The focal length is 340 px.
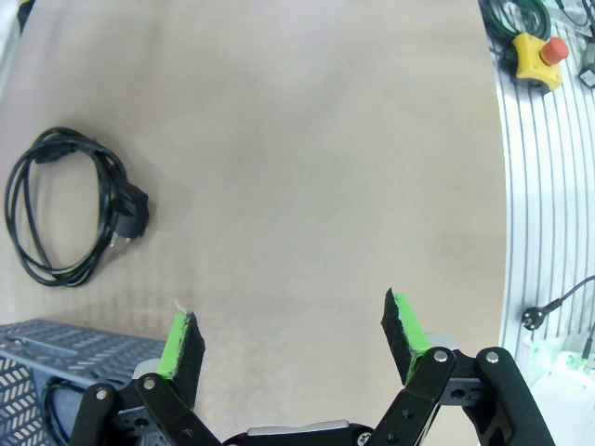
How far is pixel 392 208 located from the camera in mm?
285

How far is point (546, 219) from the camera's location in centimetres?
42.1

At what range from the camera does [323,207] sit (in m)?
0.286

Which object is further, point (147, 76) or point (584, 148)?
point (584, 148)

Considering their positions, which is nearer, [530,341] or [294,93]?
[294,93]

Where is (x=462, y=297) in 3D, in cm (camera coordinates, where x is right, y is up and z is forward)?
(15.2, -6.5, 28.1)

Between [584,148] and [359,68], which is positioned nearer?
[359,68]

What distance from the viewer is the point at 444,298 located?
0.282m

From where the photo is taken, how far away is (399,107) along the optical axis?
288 mm

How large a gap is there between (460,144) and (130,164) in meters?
0.312

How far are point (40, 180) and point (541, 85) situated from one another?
708mm

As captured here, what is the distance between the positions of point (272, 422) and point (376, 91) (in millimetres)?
323

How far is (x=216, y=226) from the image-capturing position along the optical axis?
287 mm

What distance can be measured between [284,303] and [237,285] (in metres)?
0.044

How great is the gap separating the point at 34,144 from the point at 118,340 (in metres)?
0.216

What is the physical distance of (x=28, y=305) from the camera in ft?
0.945

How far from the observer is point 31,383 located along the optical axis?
27.3cm

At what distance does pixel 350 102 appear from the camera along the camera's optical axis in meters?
0.288

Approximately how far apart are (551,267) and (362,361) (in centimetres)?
37.0

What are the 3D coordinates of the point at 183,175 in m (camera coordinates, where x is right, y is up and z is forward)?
(-0.102, 0.047, 0.288)

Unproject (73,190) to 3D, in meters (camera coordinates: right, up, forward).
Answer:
(-0.228, 0.038, 0.290)
